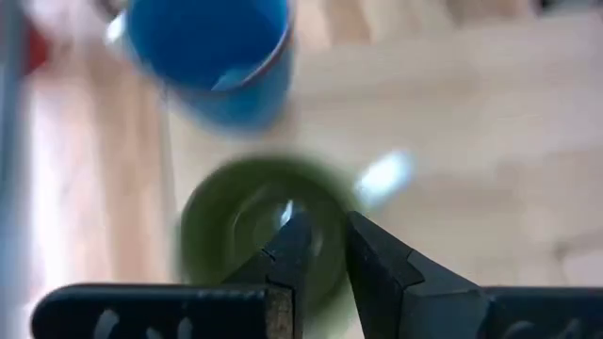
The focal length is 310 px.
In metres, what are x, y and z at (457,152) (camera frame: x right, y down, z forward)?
(0.125, -0.016, 0.246)

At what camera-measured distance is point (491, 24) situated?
0.272 m

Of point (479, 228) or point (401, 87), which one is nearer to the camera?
point (479, 228)

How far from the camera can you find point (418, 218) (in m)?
0.234

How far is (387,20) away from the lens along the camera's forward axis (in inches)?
12.64

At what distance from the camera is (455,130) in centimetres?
25.1

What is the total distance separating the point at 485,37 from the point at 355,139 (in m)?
0.155

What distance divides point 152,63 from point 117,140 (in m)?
0.178

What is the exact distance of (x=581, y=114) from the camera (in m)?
0.254

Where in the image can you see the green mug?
[258, 231]

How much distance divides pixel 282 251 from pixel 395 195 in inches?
7.17

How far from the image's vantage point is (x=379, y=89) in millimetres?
258

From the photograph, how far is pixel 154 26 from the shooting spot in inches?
6.03

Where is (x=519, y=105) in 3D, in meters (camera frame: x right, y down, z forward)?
(0.183, -0.056, 0.256)

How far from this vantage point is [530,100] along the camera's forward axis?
257 mm

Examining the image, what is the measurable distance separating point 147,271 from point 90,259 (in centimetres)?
5.3

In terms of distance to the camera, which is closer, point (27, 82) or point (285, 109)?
point (285, 109)

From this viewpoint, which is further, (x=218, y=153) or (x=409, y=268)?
(x=218, y=153)
